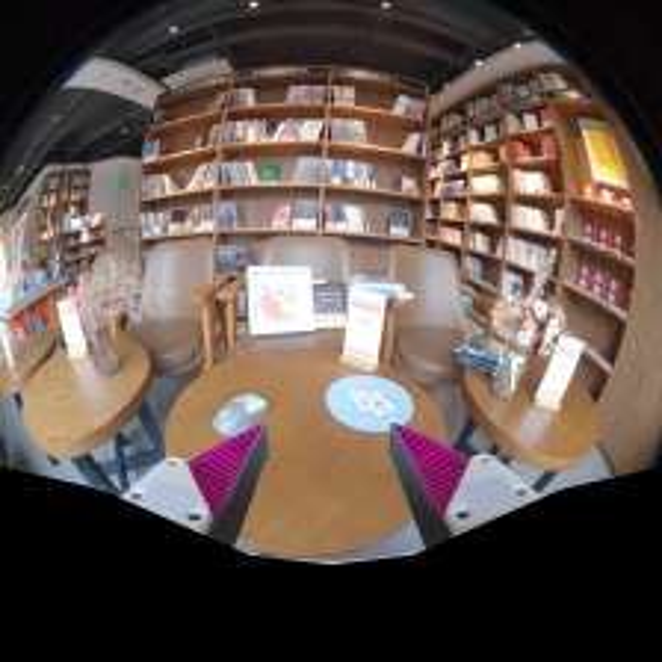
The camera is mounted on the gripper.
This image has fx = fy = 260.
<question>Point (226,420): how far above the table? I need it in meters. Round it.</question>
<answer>Its height is 0.03 m.</answer>
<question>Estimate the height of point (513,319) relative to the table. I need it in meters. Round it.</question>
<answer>It's 0.23 m up.</answer>
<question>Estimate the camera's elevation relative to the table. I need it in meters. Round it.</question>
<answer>It's 0.38 m up.</answer>
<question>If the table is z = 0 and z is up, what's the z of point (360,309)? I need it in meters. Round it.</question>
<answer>It's 0.16 m up.</answer>
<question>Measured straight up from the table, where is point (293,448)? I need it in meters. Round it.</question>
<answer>It's 0.00 m up.</answer>
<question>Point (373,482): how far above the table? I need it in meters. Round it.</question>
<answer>It's 0.00 m up.</answer>
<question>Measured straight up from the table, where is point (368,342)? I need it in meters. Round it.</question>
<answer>Its height is 0.08 m.</answer>
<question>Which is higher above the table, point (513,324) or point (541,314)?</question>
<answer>It's point (541,314).</answer>
